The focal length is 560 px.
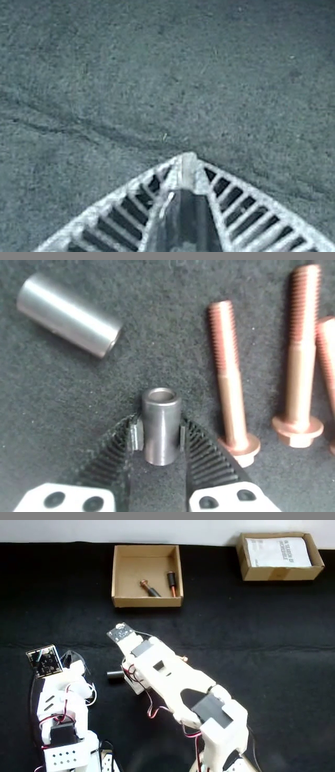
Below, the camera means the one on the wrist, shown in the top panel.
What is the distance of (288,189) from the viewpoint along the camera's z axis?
0.214m

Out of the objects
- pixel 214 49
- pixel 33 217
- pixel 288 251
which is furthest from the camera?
pixel 214 49

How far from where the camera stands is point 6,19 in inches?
9.55

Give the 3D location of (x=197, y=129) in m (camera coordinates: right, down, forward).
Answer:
(0.012, 0.001, 0.224)

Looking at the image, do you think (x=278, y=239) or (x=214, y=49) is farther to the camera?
(x=214, y=49)

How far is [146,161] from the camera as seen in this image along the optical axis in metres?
0.215

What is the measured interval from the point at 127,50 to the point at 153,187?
0.419 feet

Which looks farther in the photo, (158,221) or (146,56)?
(146,56)

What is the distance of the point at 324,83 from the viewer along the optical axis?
0.799ft

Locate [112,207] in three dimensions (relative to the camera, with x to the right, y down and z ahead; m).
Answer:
(-0.010, 0.015, 0.111)

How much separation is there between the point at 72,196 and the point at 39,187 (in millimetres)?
12

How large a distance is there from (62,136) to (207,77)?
0.064 meters

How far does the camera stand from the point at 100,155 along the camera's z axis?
0.214 metres

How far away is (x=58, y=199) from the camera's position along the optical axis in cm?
20.4

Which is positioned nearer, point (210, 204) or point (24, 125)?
point (210, 204)

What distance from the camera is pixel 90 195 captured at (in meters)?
0.205

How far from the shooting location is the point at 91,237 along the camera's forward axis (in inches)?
4.08

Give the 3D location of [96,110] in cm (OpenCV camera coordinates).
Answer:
(-2.7, -0.6, 22.4)

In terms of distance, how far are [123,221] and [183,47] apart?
5.75 inches

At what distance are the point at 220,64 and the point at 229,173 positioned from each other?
52 mm

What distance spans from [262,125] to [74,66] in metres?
0.080

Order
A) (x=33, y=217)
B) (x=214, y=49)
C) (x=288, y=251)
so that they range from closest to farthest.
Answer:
(x=288, y=251) → (x=33, y=217) → (x=214, y=49)

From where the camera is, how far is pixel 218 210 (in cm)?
11.2
